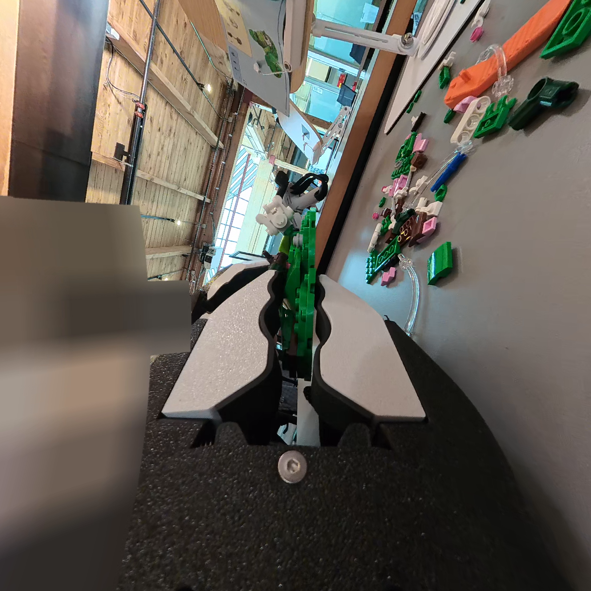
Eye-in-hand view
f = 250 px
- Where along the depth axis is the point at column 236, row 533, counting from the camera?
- about 4.1 cm
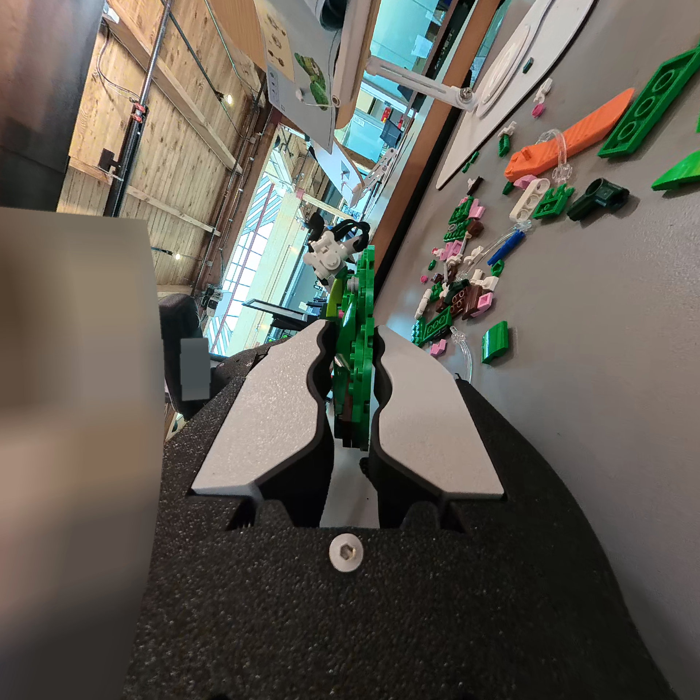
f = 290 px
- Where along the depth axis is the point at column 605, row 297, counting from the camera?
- about 10.1 cm
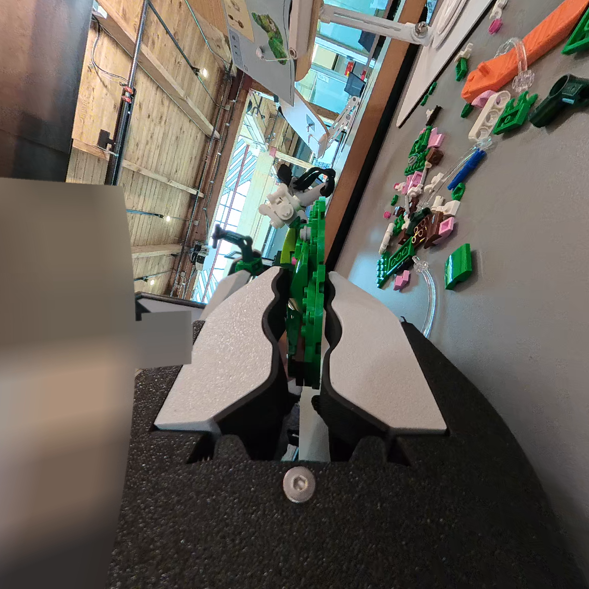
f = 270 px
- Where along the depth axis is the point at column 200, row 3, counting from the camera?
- about 40.5 cm
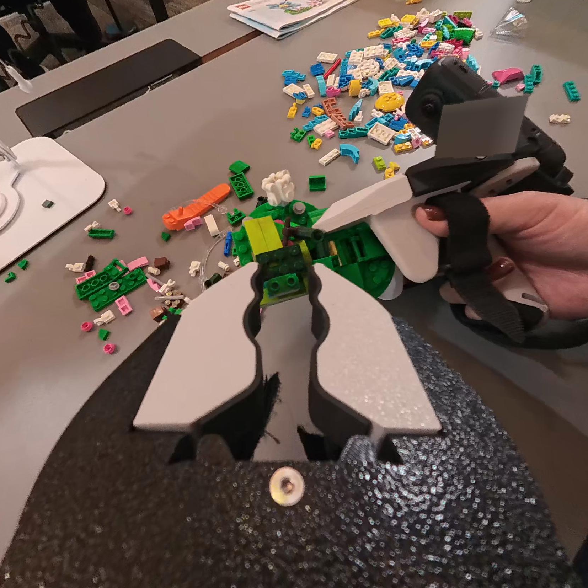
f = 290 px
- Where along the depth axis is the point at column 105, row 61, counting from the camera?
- about 42.1 cm
